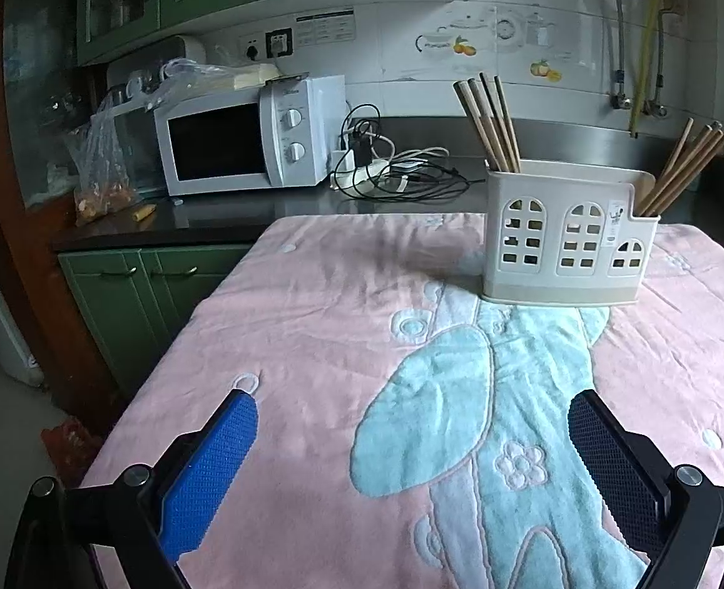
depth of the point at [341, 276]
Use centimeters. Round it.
47

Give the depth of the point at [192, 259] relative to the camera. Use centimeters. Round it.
78

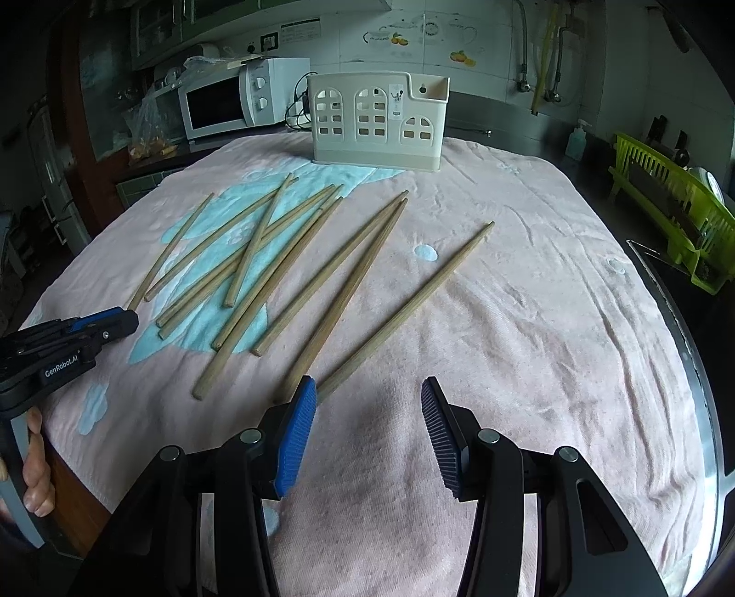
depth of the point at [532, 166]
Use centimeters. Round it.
43

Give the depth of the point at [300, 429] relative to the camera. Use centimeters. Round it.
9

